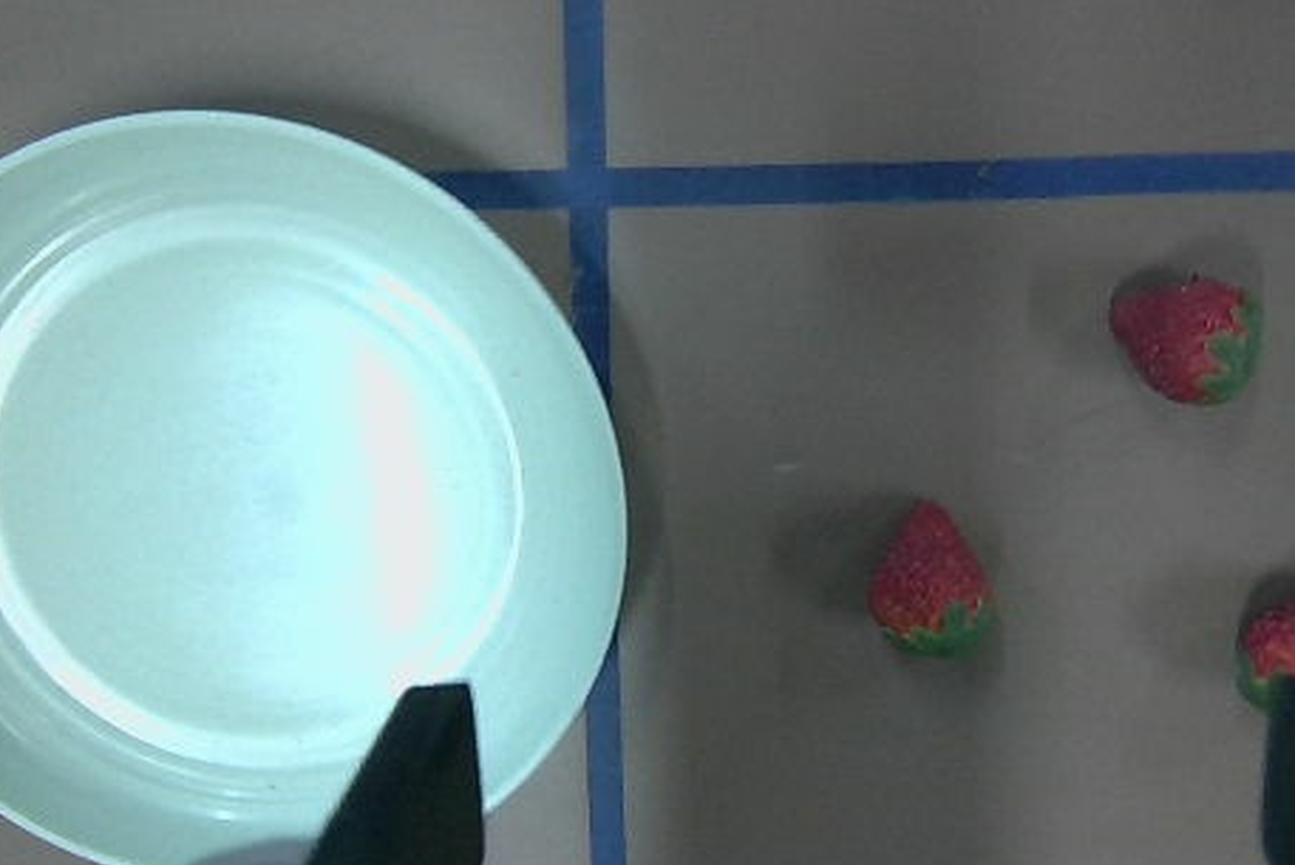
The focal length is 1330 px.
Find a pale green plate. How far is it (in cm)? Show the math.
Position in the image: (230, 449)
Endpoints: (233, 114), (233, 843)
Apparent span = 843 - 114 = 729 px
Actual span ≈ 18.9 cm
Distance = focal length * actual span / apparent span = 1330 * 18.9 / 729 = 34.5 cm
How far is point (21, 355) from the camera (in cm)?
32.8
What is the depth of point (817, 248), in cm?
33.3
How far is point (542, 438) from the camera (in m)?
0.33
